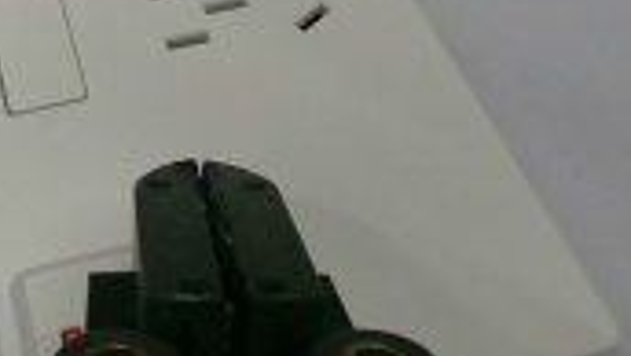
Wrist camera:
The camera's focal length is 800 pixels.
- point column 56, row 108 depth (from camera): 4.9 inches
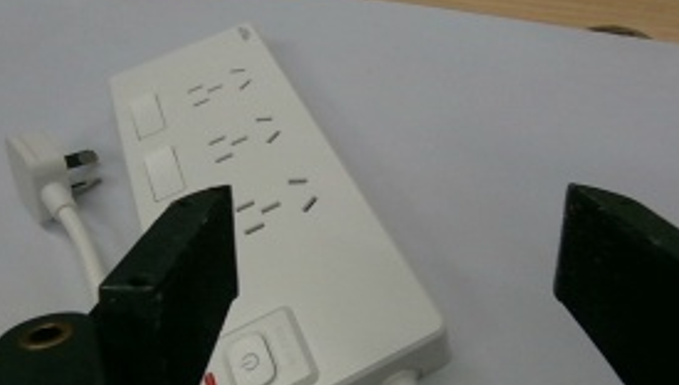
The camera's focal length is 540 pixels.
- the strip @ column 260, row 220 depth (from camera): 8.1 inches
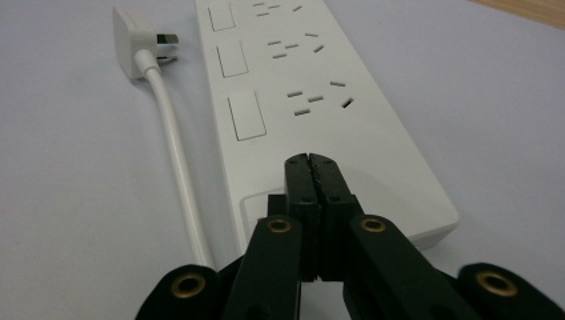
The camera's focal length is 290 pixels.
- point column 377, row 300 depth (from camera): 2.2 inches
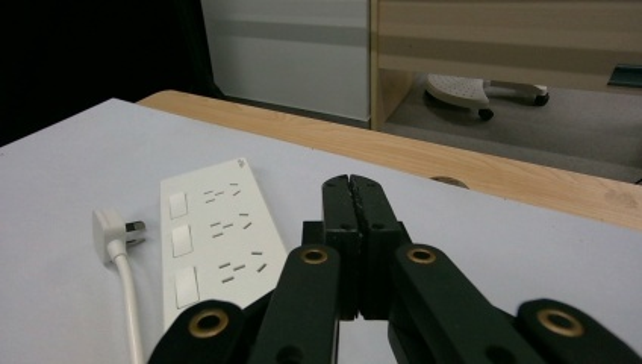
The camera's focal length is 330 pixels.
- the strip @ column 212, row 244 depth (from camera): 9.5 inches
